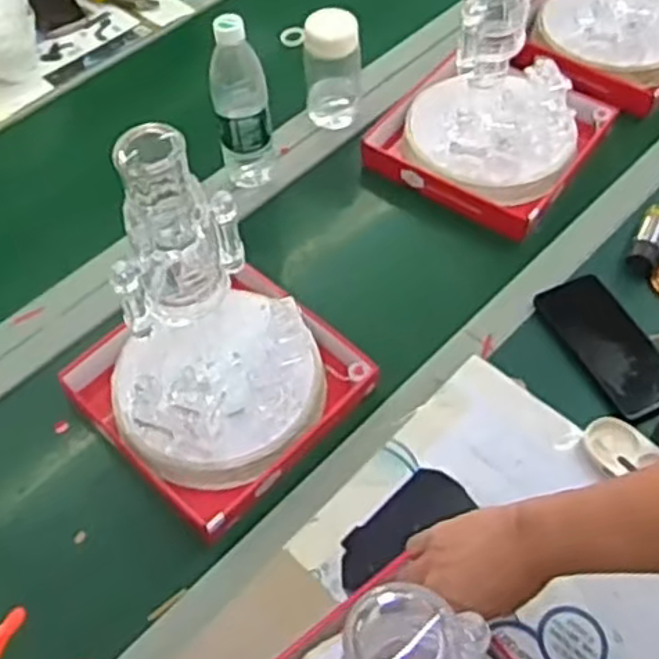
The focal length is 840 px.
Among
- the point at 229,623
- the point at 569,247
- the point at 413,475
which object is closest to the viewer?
the point at 229,623

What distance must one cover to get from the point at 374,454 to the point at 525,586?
230 mm

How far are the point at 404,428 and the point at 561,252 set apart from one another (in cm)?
25.5

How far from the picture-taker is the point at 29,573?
0.770 m

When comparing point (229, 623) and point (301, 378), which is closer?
point (229, 623)

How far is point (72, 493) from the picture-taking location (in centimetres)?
80.6

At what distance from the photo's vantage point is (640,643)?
28.31 inches

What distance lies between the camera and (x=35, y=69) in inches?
44.28

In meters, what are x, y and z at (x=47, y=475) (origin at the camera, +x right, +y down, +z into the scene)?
(-0.272, 0.139, 0.815)

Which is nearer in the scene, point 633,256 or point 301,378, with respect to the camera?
point 301,378

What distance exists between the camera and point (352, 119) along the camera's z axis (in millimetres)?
1064

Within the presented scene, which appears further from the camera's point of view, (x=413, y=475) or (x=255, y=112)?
(x=255, y=112)

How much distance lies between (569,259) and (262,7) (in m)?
0.693

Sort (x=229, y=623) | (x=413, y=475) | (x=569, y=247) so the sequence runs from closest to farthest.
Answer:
1. (x=229, y=623)
2. (x=413, y=475)
3. (x=569, y=247)

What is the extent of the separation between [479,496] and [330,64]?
0.521 m

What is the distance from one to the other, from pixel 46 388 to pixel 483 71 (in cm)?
58.7

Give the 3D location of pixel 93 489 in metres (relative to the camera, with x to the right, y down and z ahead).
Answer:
(-0.225, 0.150, 0.809)

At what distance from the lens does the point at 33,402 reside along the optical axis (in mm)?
846

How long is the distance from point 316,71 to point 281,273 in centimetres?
27.7

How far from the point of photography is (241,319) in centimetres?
81.4

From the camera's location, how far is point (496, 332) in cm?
87.9

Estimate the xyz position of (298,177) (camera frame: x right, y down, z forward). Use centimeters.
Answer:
(-4.0, -19.3, 104.6)

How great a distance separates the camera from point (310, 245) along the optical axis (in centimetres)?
110.9
